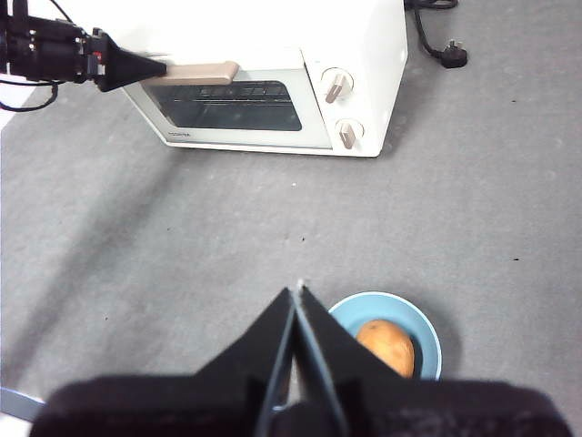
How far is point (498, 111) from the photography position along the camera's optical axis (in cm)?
56.6

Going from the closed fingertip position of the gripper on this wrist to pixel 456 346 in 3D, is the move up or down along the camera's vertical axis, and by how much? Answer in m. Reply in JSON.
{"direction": "down", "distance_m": 0.106}

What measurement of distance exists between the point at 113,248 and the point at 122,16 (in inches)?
13.15

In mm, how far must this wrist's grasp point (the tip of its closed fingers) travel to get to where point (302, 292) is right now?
9

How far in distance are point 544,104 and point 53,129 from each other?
889mm

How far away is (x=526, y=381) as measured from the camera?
1.265 feet

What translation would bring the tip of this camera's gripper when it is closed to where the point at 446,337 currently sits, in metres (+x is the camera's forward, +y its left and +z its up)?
(0.292, -0.153, -0.098)

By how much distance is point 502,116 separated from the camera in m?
0.560

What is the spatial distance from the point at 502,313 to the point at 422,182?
0.190m

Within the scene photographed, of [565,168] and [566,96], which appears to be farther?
[566,96]

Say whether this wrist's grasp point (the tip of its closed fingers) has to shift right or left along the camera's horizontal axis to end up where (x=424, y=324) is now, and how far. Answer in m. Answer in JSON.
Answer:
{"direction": "right", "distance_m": 0.119}

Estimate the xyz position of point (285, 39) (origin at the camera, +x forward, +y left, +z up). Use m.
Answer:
(0.434, 0.013, 0.187)

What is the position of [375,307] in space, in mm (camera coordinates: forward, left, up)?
(426, -80, -94)

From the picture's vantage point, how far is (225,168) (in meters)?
0.652

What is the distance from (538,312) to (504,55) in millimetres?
404

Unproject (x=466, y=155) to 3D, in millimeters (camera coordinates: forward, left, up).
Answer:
(542, -222, 81)

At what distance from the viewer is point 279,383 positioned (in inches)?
3.63

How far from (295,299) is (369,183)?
457 mm

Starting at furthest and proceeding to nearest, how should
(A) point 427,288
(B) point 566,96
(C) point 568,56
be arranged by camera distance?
(C) point 568,56
(B) point 566,96
(A) point 427,288

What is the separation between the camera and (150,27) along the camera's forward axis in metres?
0.536

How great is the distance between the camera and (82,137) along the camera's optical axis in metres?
0.810

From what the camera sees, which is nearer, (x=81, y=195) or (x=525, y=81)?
(x=525, y=81)

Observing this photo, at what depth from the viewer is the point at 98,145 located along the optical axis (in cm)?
78.0

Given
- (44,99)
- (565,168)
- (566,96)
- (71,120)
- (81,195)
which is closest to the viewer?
(565,168)

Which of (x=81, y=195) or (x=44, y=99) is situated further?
(x=44, y=99)

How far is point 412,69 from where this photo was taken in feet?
2.170

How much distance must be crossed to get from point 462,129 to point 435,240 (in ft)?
0.590
